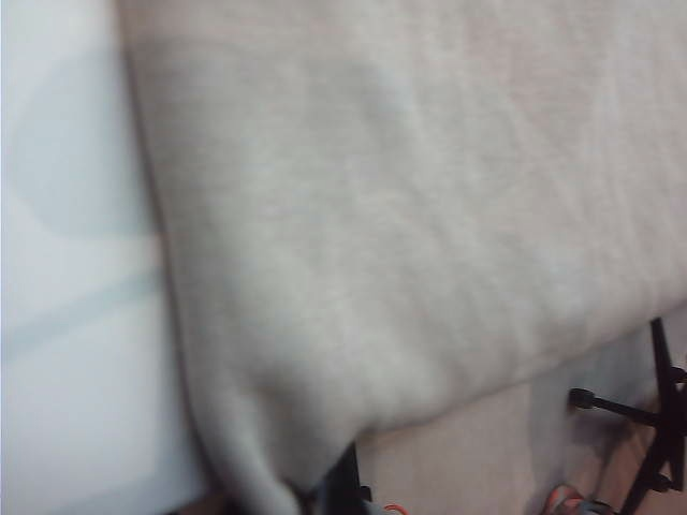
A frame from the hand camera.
Seen from the camera, the spot at pixel (120,204) lies at a depth of 7 cm.
Checking the spot at pixel (601,170) against the white desk located at (64,322), the one with less depth is the white desk located at (64,322).
Looking at the spot at pixel (525,267) and the spot at pixel (277,390), the one further back is the spot at pixel (525,267).
From the lens, the spot at pixel (656,239) is about 17 cm away.
The estimated depth of the spot at pixel (122,84) from the camera is 7 cm.
